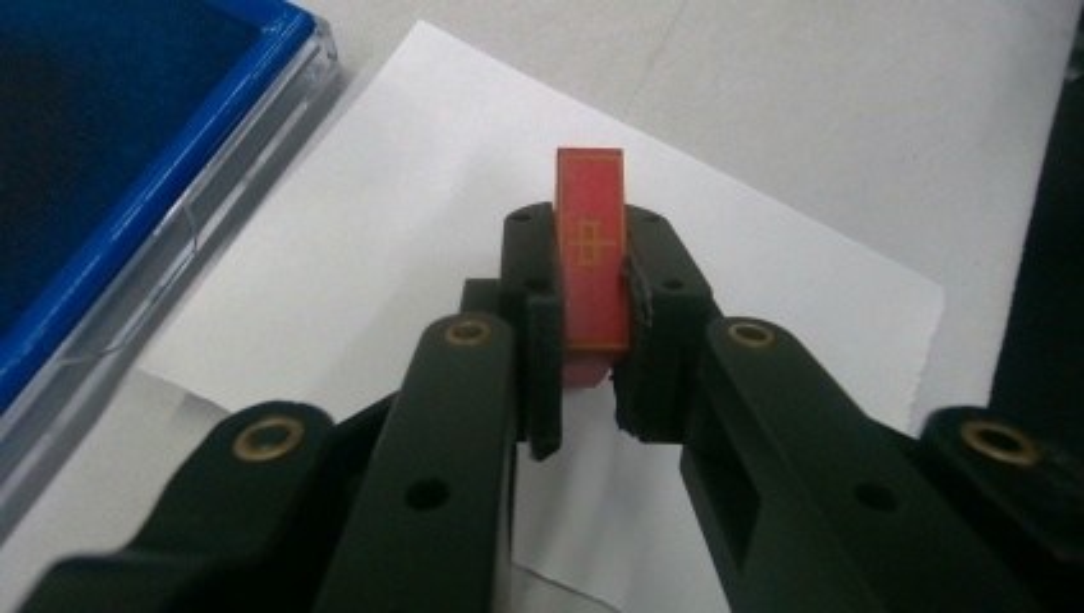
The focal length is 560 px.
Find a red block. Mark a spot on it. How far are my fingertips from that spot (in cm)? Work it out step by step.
Where the fingertips would meet: pixel (566, 282), depth ≈ 10.8 cm
Red block: pixel (589, 167), depth ≈ 10.6 cm
Ahead = object depth − fingertip depth = 10.6 − 10.8 = -0.2 cm
Right of the fingertips ≈ 0.4 cm
Down from the fingertips ≈ -2.2 cm
Total distance = √(ahead² + right² + down²) = √((-0.2)² + 0.4² + (-2.2)²) = 2.2 cm
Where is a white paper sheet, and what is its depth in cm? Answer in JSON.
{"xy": [351, 259], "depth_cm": 12.3}
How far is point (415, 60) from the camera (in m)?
0.138
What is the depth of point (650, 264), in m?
0.092
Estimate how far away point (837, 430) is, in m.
0.062
